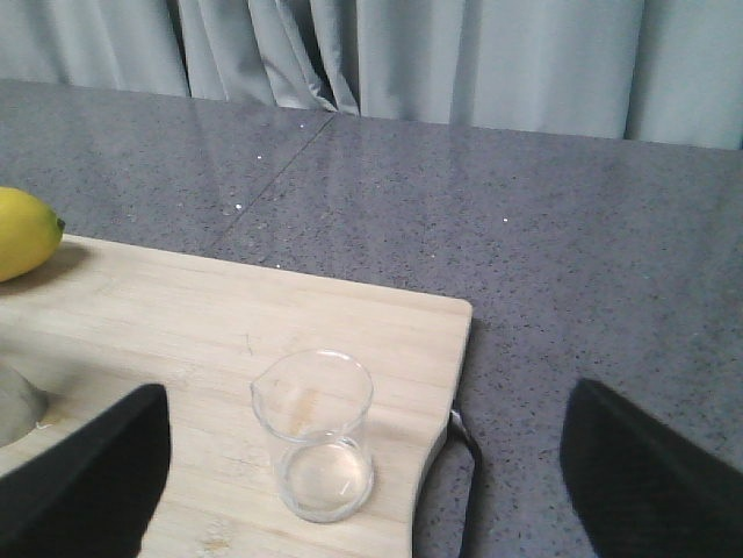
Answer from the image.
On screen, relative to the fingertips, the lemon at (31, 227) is higher.
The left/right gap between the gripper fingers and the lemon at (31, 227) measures 219 mm to the left.
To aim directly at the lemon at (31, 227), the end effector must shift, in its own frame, down.
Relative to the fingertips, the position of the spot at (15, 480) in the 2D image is lower.
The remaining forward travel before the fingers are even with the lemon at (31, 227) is 260 mm.
